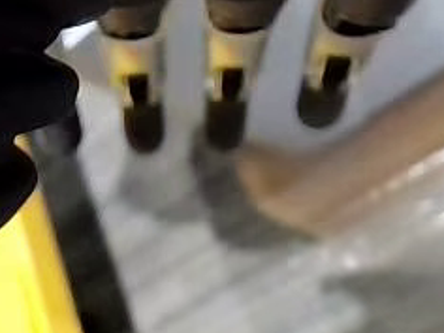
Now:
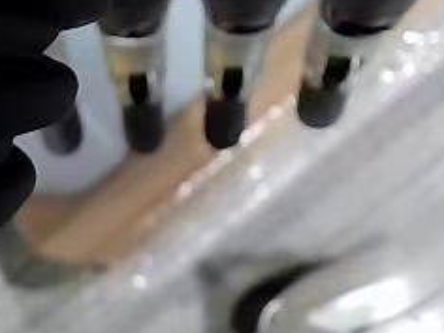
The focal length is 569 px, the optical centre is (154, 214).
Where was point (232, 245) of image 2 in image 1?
out of view
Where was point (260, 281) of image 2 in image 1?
out of view
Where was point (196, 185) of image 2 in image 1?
[437, 163]
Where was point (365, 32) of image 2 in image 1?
on the gripper
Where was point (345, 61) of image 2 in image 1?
on the gripper
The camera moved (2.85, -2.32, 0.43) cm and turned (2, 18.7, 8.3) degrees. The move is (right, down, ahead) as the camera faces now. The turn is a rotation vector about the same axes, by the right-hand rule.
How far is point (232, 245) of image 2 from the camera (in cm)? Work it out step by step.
In image 1: out of view, so can't triangulate
Depth ≈ 59.4 cm
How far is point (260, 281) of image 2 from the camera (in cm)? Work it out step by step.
In image 1: out of view, so can't triangulate
Depth ≈ 58.1 cm
